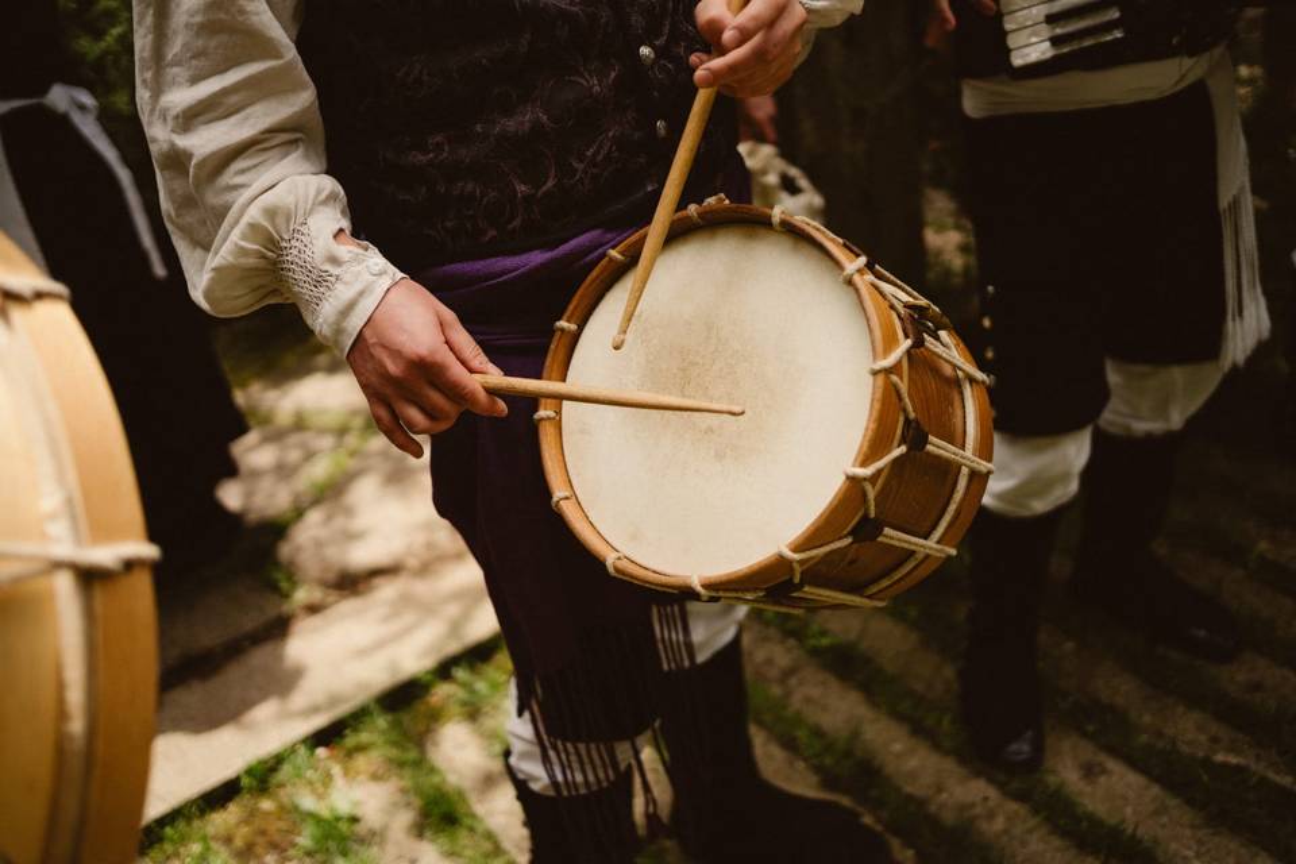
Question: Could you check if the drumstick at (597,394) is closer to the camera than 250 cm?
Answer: Yes.

